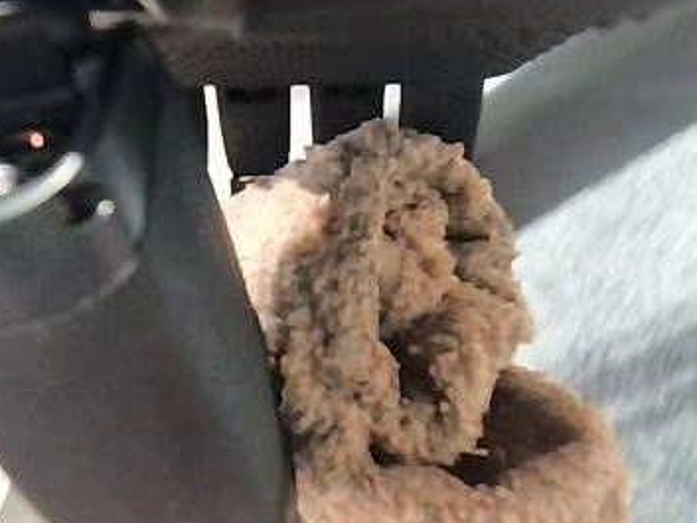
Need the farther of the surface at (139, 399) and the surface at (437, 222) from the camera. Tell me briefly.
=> The farther one is the surface at (437, 222).
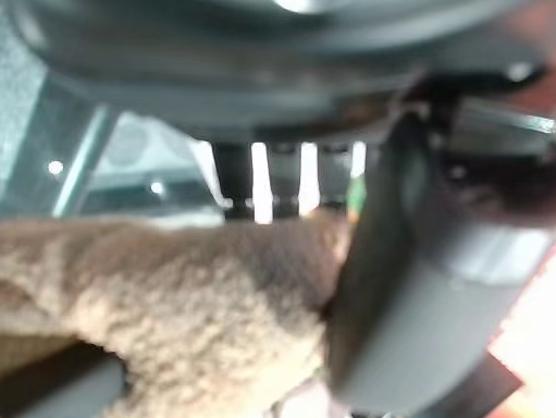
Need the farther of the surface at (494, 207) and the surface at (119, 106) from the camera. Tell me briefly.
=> The farther one is the surface at (119, 106).
